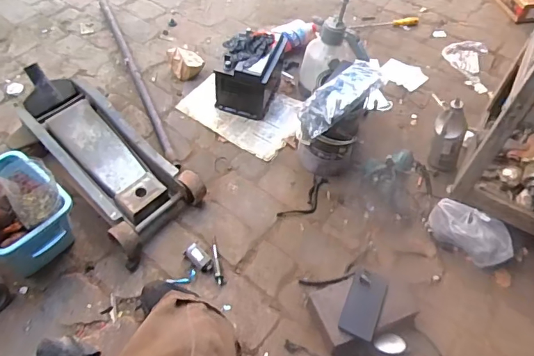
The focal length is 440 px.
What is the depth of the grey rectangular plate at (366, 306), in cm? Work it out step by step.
Endpoints: (374, 273), (354, 337)
Real size ≈ 15.0 cm
Size in pixels = sqrt((374 - 354)^2 + (337 - 273)^2) = 67 px
Distance from the camera = focal length * real size / size in pixels = 440 * 15.0 / 67 = 98.5 cm
